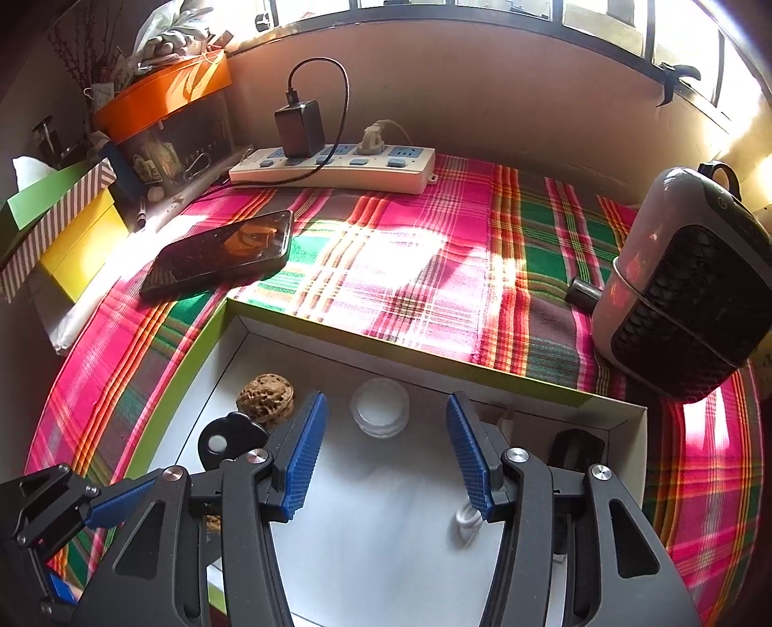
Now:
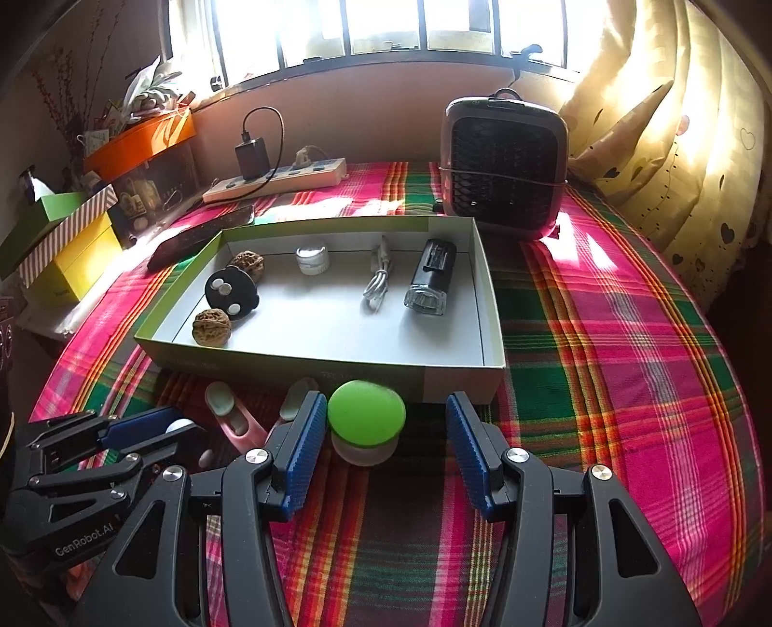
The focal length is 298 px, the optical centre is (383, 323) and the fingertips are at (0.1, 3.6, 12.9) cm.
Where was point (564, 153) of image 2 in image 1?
[764, 324]
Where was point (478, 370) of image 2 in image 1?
out of view
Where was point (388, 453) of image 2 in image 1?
out of view
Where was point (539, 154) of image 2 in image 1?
[743, 314]
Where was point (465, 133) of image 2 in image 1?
[682, 250]
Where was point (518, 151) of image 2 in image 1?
[728, 302]
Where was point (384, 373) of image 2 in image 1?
out of view
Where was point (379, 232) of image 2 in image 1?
[495, 389]
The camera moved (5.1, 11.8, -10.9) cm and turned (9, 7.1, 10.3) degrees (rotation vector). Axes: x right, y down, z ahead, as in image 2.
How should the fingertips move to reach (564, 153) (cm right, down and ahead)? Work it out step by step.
In image 1: (764, 324)
Lens distortion: too large to triangulate
Depth by eye ≈ 18.5 cm
Right of the camera ≈ 15.2 cm
Down from the camera ≈ -14.3 cm
From the fingertips = (right, down, depth) − fingertips = (15.2, -14.3, 18.5) − (0.1, 3.6, 12.9) = (15.1, -17.9, 5.6) cm
Between the fingers? no
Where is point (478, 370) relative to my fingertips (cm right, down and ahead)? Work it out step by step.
In image 1: out of view, so can't triangulate
Depth by eye ≈ 12.6 cm
Right of the camera ≈ 4.2 cm
Down from the camera ≈ 2.1 cm
From the fingertips = (right, down, depth) − fingertips = (4.2, 2.1, 12.6) − (0.1, 3.6, 12.9) = (4.1, -1.5, -0.3) cm
Between the fingers? maybe
